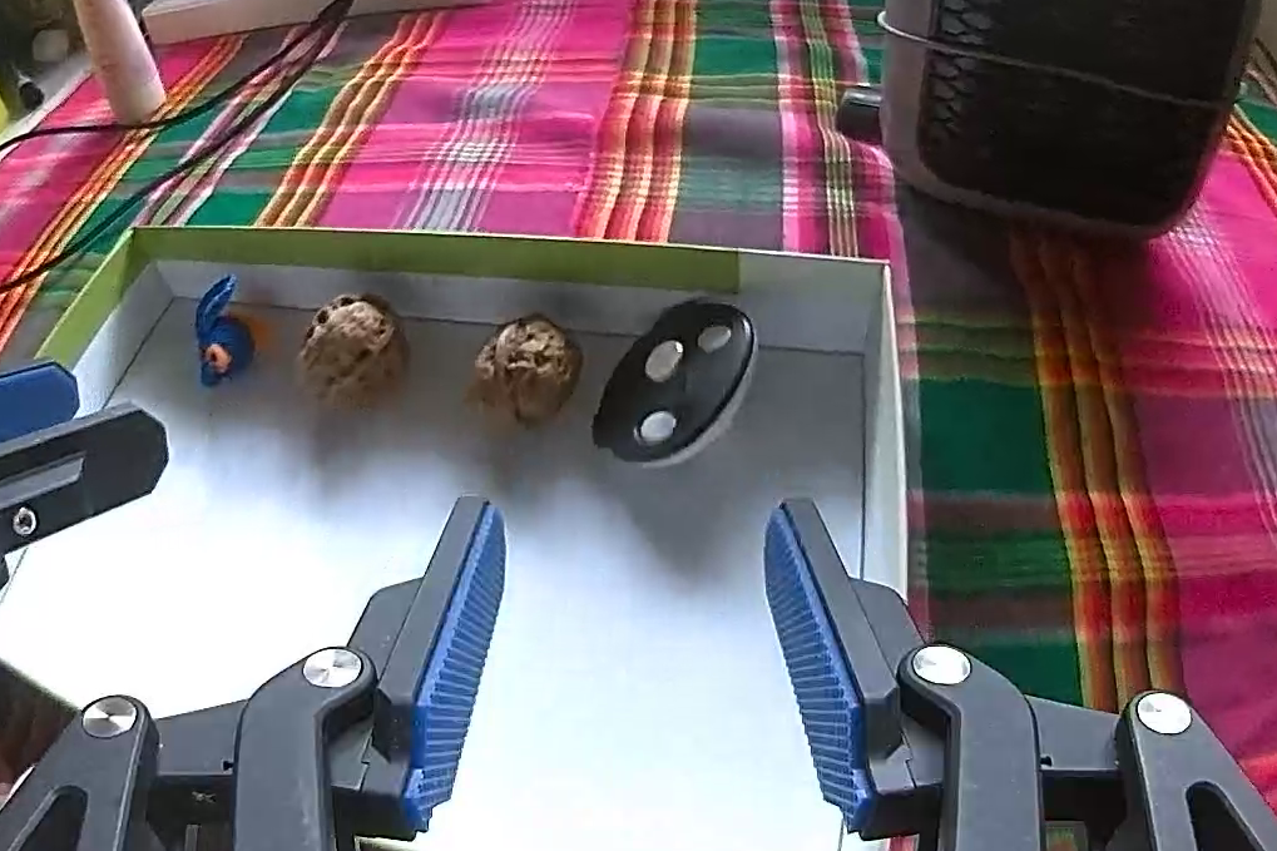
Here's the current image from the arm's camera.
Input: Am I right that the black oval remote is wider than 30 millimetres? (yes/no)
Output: Yes
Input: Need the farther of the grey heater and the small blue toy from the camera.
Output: small blue toy
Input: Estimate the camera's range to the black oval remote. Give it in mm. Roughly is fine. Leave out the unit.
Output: 180
